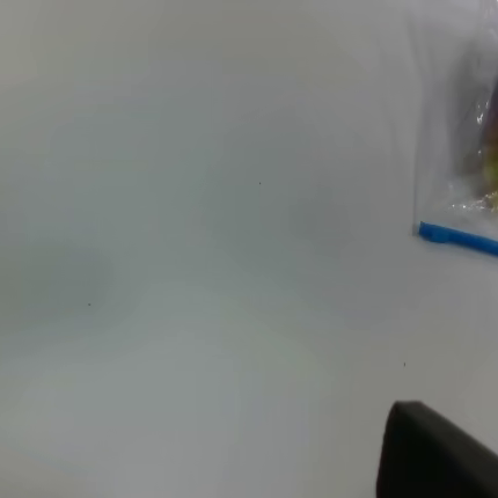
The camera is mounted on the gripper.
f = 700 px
**How far do I shift left or right to line up with the blue zipper strip?**
Something like 17.5 cm to the right.

**Give the along-axis distance from the fingertip plane to the blue zipper strip.**
The blue zipper strip: 32.4 cm.

